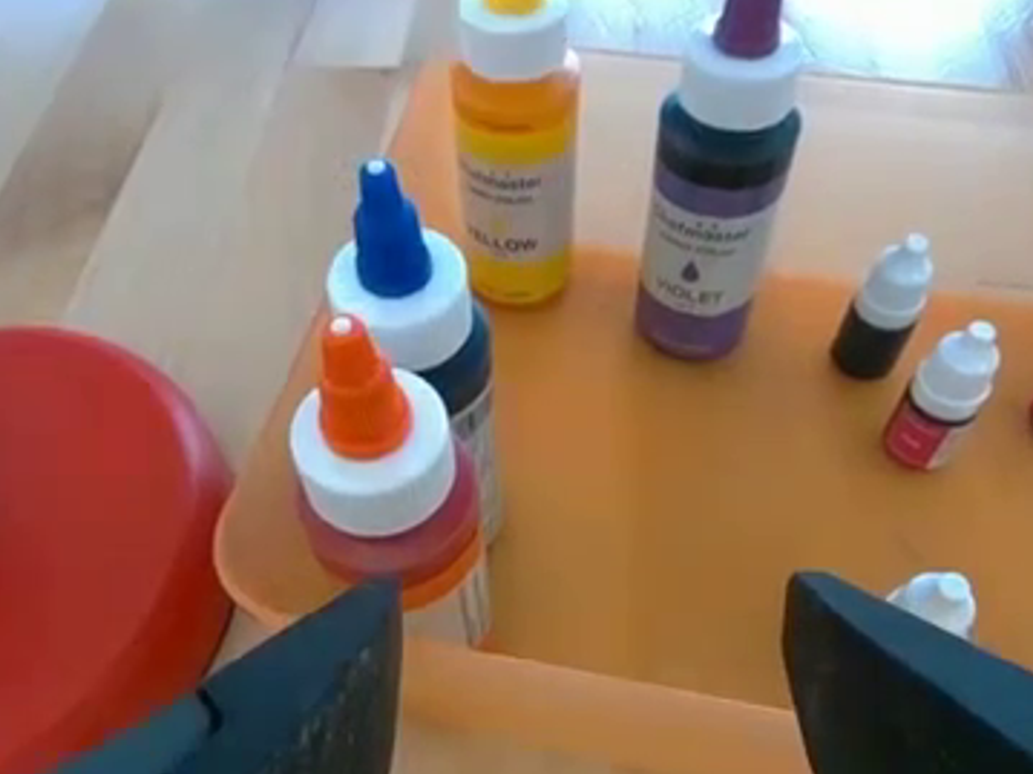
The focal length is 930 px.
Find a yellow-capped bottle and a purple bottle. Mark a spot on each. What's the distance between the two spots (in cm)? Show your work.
Yellow-capped bottle: pixel (507, 125), depth ≈ 24.2 cm
Purple bottle: pixel (717, 165), depth ≈ 22.8 cm
Offset across the image ≈ 5.3 cm
Depth offset = 24.2 - 22.8 = 1.4 cm
Distance = sqrt(offset across the image^2 + depth offset^2) = sqrt(5.3^2 + 1.4^2) = 5.5 cm
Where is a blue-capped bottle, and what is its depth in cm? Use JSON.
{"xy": [401, 300], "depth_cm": 17.4}
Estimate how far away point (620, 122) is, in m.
0.285
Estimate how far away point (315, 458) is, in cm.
15.6
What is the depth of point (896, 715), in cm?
7.9
